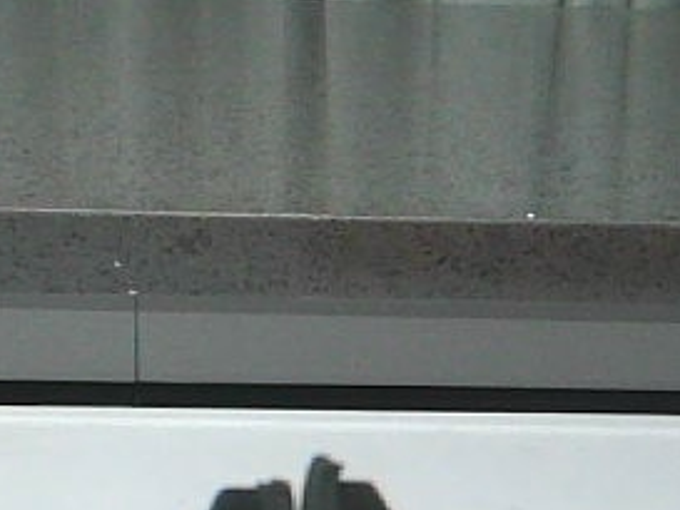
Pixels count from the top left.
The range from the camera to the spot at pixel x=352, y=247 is 21.4 inches.
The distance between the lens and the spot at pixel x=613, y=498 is 20.2 inches.
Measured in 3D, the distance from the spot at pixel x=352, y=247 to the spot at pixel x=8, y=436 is 6.8 inches.
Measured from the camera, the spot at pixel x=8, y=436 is 21.0 inches away.
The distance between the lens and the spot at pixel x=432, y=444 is 21.6 inches.
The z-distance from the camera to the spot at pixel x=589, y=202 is 22.4 inches.
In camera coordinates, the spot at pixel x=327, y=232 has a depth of 21.3 inches.
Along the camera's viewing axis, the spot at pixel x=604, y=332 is 22.8 inches out.
